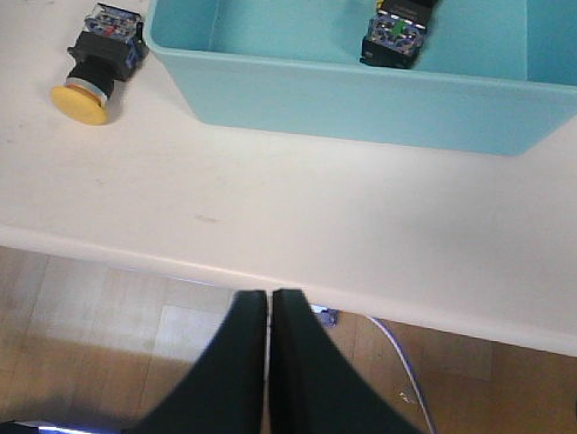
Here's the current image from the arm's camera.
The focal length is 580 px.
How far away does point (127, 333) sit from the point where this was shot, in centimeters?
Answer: 109.7 centimeters.
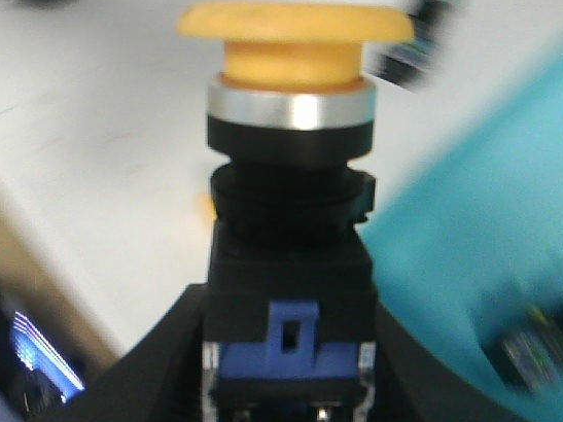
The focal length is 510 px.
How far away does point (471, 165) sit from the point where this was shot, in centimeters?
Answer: 36.9 centimeters.
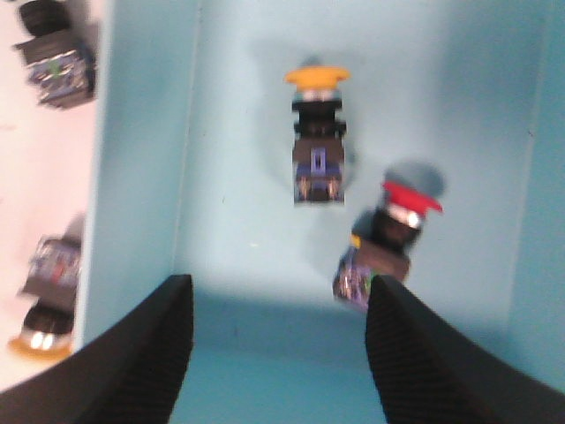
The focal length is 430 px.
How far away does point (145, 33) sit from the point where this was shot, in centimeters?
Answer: 21.8 centimeters.
